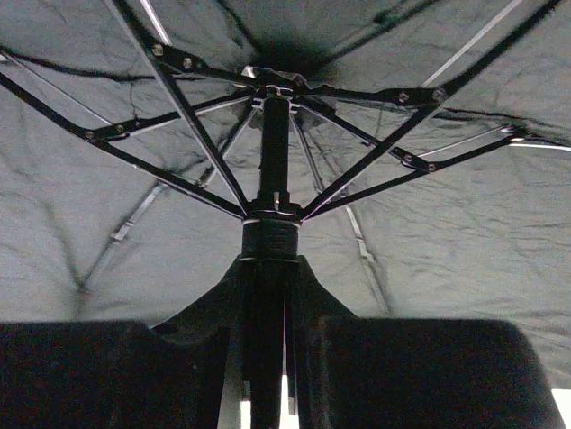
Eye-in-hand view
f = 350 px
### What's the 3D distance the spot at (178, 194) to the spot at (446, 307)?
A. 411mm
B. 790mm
A

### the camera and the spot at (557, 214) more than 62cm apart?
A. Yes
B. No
B

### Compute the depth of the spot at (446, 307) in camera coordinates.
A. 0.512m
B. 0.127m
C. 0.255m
A

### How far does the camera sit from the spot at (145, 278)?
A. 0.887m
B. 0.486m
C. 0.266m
B

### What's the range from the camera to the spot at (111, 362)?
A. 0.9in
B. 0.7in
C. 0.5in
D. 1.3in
D

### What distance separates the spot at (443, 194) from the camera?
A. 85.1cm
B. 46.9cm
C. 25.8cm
B

